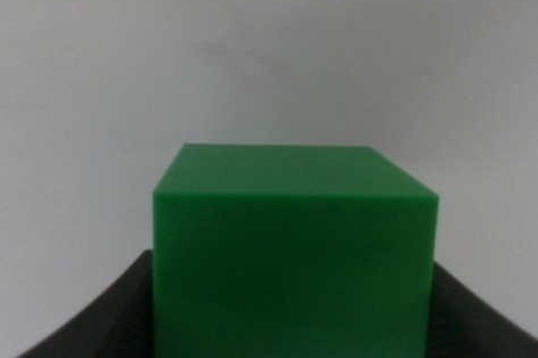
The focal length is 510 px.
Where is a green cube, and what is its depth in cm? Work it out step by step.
Location: (295, 225)
Edges: (154, 251), (432, 251)
Size in pixels = 432 - 154 = 278 px
Actual size: about 5.2 cm
Depth = focal length * actual size / size in pixels = 510 * 5.2 / 278 = 9.5 cm
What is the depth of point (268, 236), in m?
0.096
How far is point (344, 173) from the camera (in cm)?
11.8
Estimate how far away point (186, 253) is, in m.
0.097
